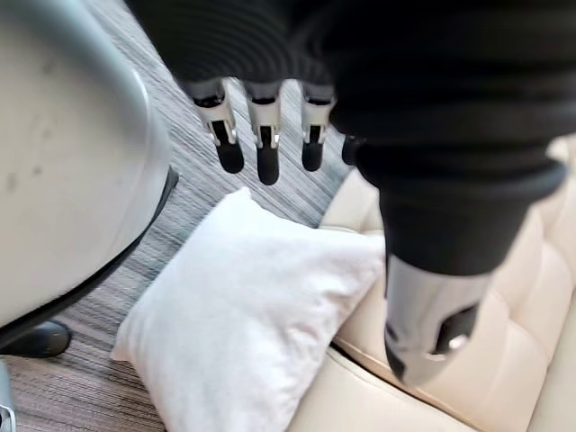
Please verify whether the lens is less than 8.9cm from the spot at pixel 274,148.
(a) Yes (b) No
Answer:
b
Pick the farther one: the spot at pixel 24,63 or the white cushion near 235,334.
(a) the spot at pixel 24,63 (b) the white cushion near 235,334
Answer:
b
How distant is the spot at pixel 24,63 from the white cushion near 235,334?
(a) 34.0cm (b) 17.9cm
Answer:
a
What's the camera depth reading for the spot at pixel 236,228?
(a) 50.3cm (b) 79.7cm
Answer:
a
